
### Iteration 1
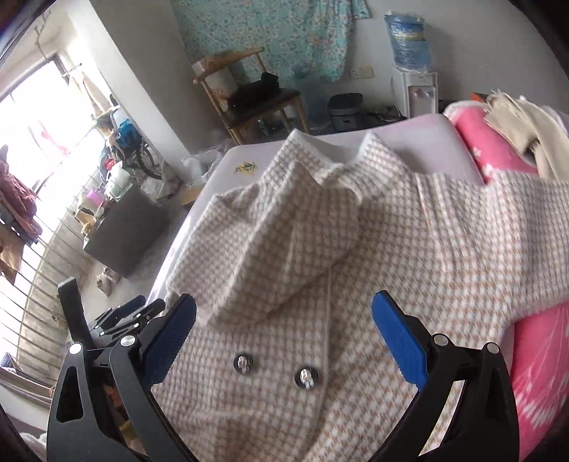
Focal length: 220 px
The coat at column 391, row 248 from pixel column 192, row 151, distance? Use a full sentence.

Measured in 3D, the distance from the coat at column 391, row 248 to pixel column 192, row 151 is 1524 mm.

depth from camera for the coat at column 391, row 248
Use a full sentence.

In camera coordinates, the coat at column 391, row 248 has a depth of 229 mm.


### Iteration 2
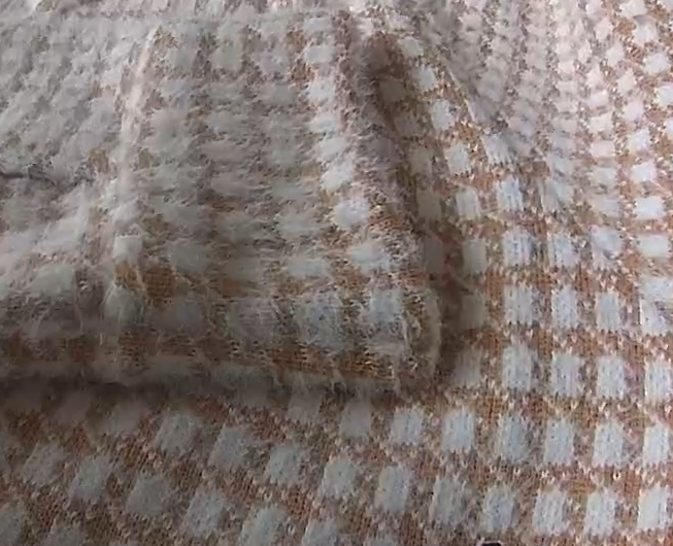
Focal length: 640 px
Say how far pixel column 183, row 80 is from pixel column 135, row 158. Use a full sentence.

A string stretched from pixel column 183, row 80 to pixel column 135, row 158 would measure 32 mm.

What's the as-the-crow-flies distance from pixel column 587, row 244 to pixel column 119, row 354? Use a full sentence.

The distance separating pixel column 587, row 244 and pixel column 119, row 354 is roughly 103 mm.


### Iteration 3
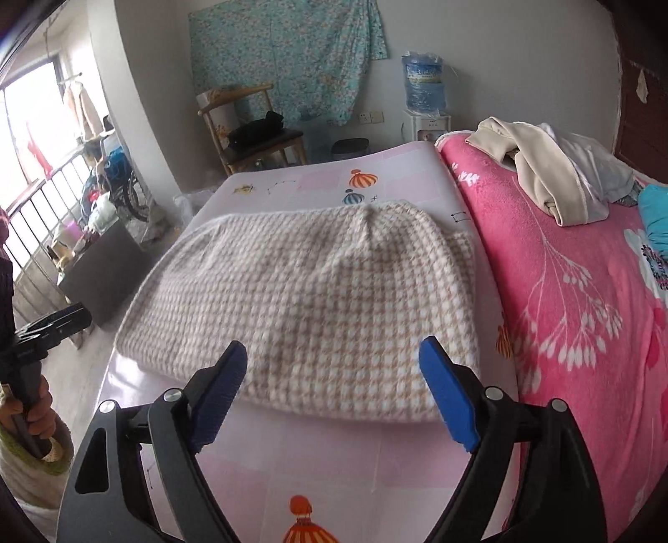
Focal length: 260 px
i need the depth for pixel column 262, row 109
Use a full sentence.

Pixel column 262, row 109 lies at roughly 1463 mm from the camera.

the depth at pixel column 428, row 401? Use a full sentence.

Relative to the camera, pixel column 428, row 401 sits at a depth of 166 mm.

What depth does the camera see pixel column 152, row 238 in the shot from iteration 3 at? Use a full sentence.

The z-distance from the camera to pixel column 152, row 238 in the shot from iteration 3 is 1532 mm.


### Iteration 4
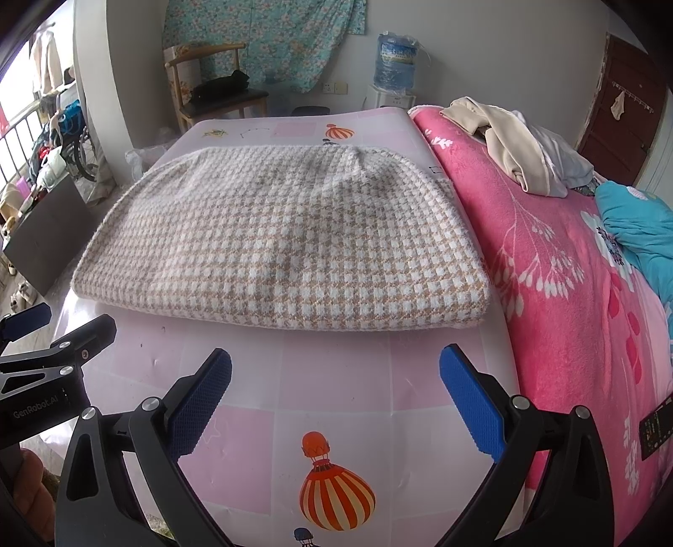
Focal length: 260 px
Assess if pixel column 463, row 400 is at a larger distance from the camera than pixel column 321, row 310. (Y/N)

N

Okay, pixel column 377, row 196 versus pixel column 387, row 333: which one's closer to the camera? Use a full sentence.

From the camera's viewpoint, the closer of pixel column 377, row 196 and pixel column 387, row 333 is pixel column 387, row 333.

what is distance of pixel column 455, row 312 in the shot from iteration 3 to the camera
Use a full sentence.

The z-distance from the camera to pixel column 455, row 312 in the shot from iteration 3 is 204 mm.

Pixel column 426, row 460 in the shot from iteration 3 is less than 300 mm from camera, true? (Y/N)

Y

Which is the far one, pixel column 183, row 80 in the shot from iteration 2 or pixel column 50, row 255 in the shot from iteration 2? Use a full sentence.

Given pixel column 183, row 80 in the shot from iteration 2 and pixel column 50, row 255 in the shot from iteration 2, the farther one from the lens is pixel column 183, row 80 in the shot from iteration 2.

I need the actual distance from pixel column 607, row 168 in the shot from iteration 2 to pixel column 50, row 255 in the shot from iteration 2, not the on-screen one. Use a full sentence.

distance from pixel column 607, row 168 in the shot from iteration 2 to pixel column 50, row 255 in the shot from iteration 2 is roughly 136 mm

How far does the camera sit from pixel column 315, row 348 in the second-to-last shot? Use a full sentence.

Looking through the camera, pixel column 315, row 348 in the second-to-last shot is about 223 mm away.

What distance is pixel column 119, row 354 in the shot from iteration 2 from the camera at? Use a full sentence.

Measured from the camera, pixel column 119, row 354 in the shot from iteration 2 is 112 mm away.

